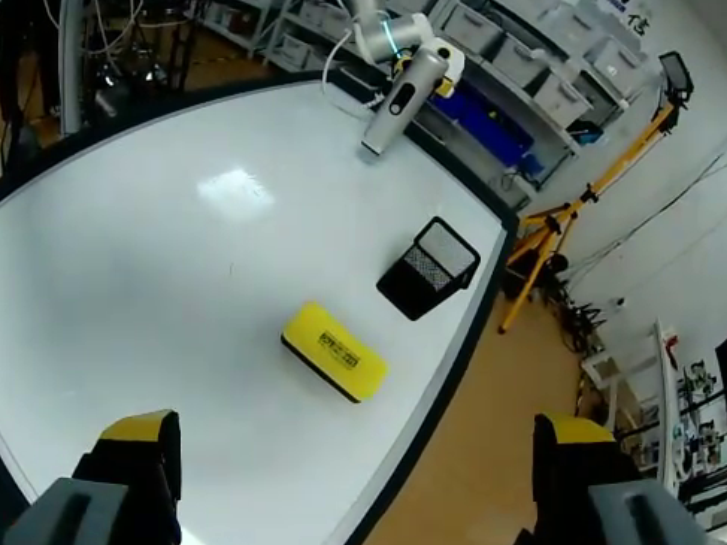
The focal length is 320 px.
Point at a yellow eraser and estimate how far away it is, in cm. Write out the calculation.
Location: (335, 353)
Endpoints: (293, 316), (376, 389)
Apparent span = √((376 − 293)² + (389 − 316)²) = 111 px
Physical span ≈ 11.1 cm
Depth = focal length × physical span / apparent span = 320 × 11.1 / 111 = 32.0 cm
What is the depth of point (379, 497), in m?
0.267
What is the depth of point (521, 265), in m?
1.883
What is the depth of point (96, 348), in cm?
21.8
